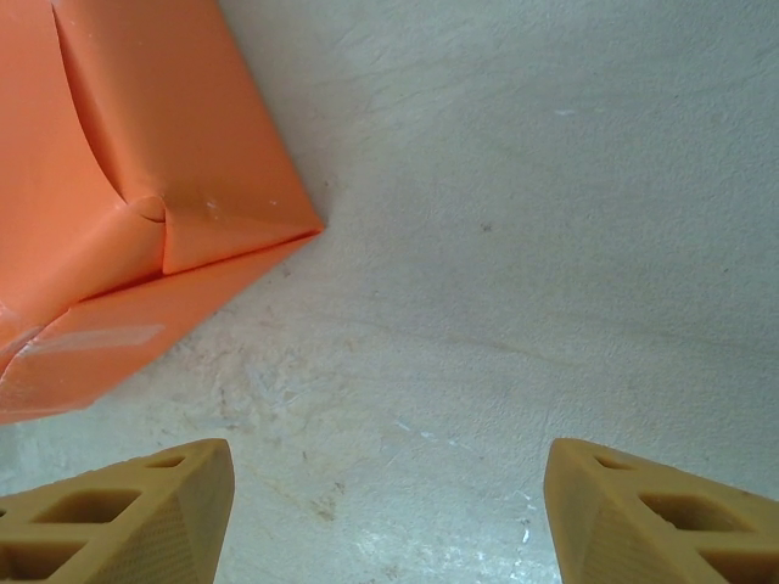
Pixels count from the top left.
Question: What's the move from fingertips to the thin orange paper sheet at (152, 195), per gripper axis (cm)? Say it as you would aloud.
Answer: Left: six centimetres, then up: four centimetres, then forward: four centimetres.

